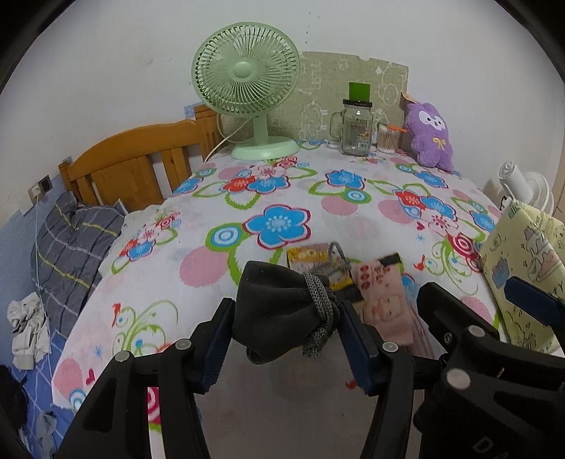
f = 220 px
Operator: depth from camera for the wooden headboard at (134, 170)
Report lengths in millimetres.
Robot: 638
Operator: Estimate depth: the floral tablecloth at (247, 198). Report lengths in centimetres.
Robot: 32.7
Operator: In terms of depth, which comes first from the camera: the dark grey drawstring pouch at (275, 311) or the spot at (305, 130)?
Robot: dark grey drawstring pouch at (275, 311)
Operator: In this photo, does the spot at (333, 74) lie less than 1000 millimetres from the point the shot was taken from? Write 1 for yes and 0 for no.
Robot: 1
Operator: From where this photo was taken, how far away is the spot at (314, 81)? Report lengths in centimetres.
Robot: 47.3
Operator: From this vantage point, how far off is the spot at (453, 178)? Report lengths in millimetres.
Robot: 409
